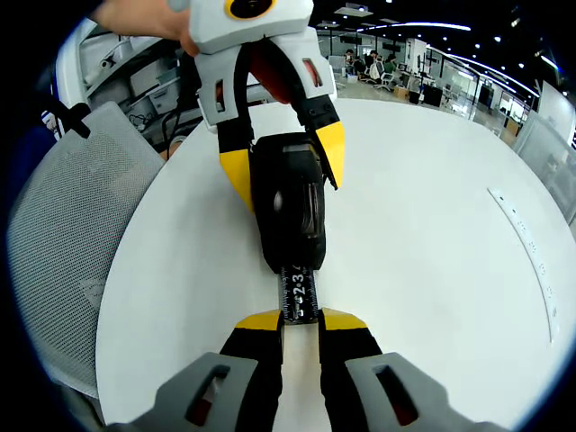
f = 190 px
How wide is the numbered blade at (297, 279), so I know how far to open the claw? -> The numbered blade at (297, 279): about 21 millimeters.
